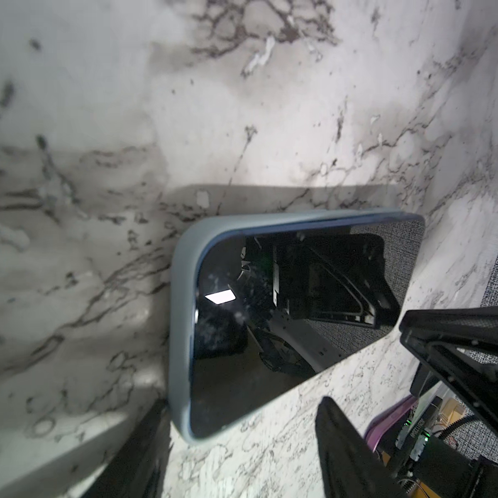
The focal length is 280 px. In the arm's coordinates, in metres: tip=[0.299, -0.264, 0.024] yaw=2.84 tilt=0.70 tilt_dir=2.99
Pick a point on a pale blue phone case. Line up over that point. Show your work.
Pale blue phone case: at (180, 302)
Going straight down, the gripper lands at: (222, 399)
Gap right in the image ≈ -0.011 m
Gap up in the image ≈ 0.039 m
Image right, in the arm's axes = (cos(yaw), sin(yaw)) = (cos(2.84), sin(2.84)) = (-0.955, 0.297)
Image up, in the arm's axes = (-sin(yaw), cos(yaw)) = (-0.297, -0.955)
Move = gap right · image right + gap up · image up = -0.011 · (-0.955, 0.297) + 0.039 · (-0.297, -0.955) = (-0.001, -0.041) m
Target = tip + move = (0.299, -0.264) + (-0.001, -0.041) = (0.298, -0.305) m
Length of the move = √((-0.001)² + (-0.041)²) = 0.041 m
Lined up to begin with (within 0.02 m)? 0.041 ≥ 0.02, so no
